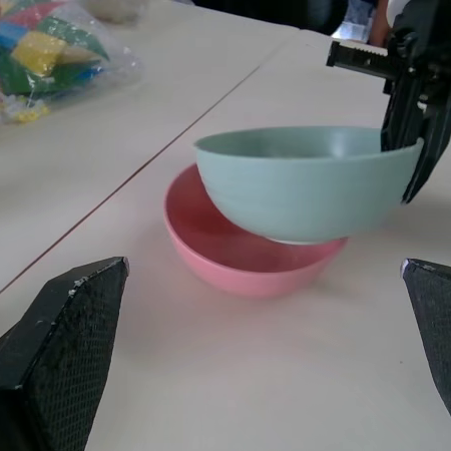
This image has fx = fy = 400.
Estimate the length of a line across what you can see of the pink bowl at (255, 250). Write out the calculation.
True size ~ 10.2 cm
Edge pixels: (165, 206), (314, 279)
Size in the image = sqrt((314 - 165)**2 + (279 - 206)**2) = 166 px
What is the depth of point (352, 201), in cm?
18.1
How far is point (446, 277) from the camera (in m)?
0.082
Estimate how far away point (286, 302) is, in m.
0.258
